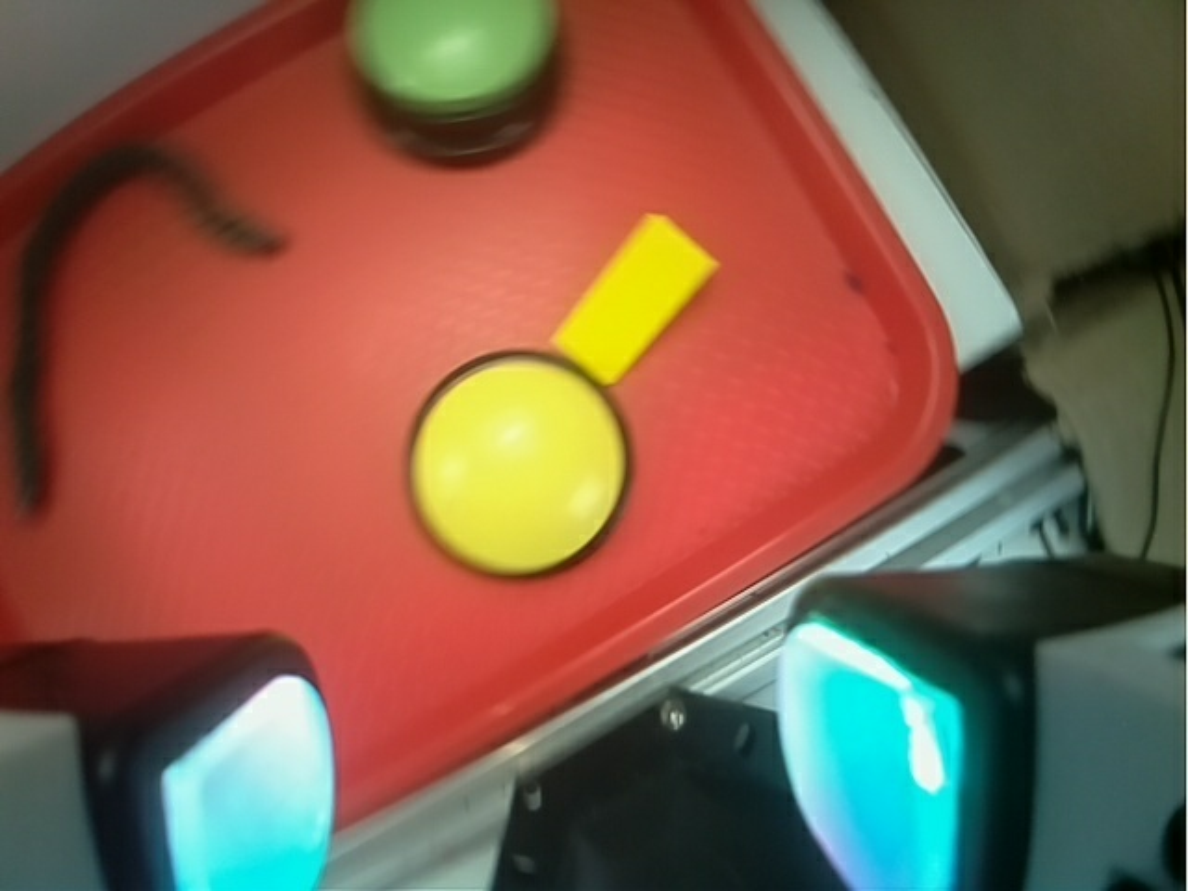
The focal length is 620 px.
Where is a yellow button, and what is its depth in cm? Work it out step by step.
Pixel: (522, 444)
Opposite edges: (518, 355), (518, 574)
Size in the image = 574 − 355 = 219 px
Physical size ≈ 8.2 cm
Depth = focal length × physical size ÷ size in the image = 620 × 8.2 ÷ 219 = 23.2 cm
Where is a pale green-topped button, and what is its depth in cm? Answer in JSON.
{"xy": [442, 56], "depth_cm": 22.3}
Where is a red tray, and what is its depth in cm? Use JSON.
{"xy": [236, 398], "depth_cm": 25.1}
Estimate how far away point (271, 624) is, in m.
0.247
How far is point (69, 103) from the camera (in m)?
0.241
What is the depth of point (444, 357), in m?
0.253
